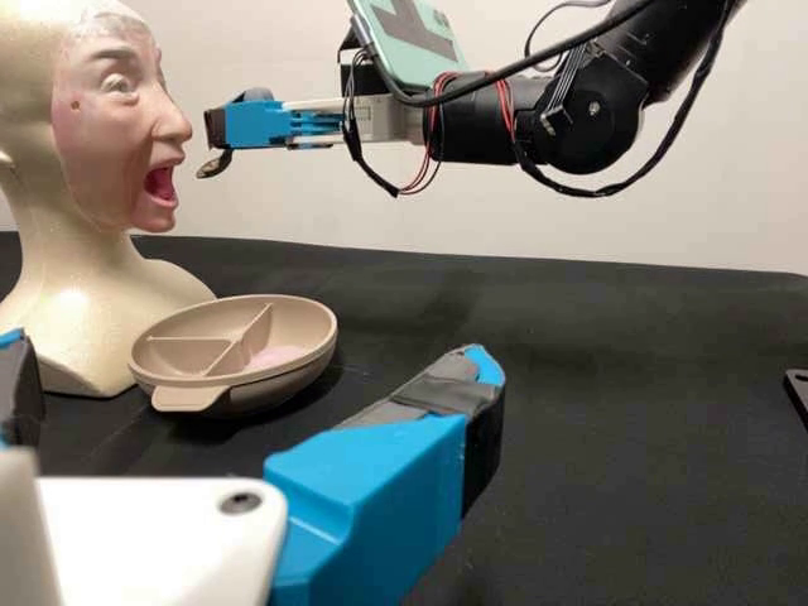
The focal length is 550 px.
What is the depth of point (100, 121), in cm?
42.8
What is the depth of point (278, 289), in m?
0.651
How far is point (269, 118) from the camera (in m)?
0.419
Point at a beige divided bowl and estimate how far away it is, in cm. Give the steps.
Pixel: (225, 356)
Edges: (131, 355), (332, 355)
Apparent size = 332 - 131 = 201 px
Actual size ≈ 16.2 cm
Depth = focal length × actual size / apparent size = 550 × 16.2 / 201 = 44.3 cm
